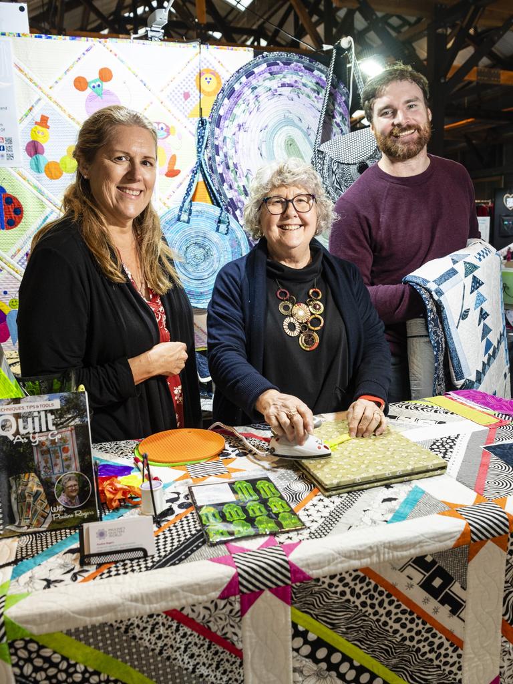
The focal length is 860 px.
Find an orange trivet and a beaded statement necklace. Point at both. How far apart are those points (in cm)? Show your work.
Orange trivet: at (180, 447), depth ≈ 161.3 cm
Beaded statement necklace: at (302, 316), depth ≈ 188.1 cm
Difference in the image plane ≈ 34.9 cm
Depth difference = 188.1 - 161.3 = 26.8 cm
Total distance = sqrt(difference in the image plane^2 + depth difference^2) = sqrt(34.9^2 + 26.8^2) = 44.0 cm
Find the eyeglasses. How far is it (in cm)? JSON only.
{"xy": [283, 203], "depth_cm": 188.9}
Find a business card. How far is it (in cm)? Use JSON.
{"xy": [119, 535], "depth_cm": 129.4}
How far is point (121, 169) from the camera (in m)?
1.855
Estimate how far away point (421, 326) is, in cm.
225.8
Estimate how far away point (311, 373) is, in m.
1.868
